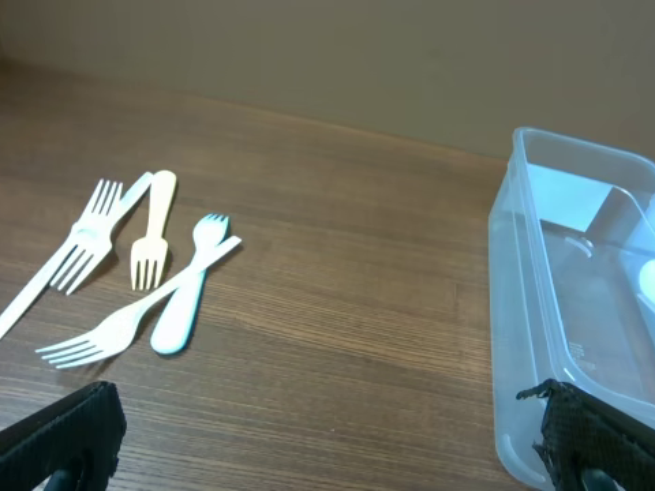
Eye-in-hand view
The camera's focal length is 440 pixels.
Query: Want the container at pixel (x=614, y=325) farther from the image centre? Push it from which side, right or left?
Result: left
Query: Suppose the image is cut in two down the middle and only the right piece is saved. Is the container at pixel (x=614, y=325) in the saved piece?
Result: yes
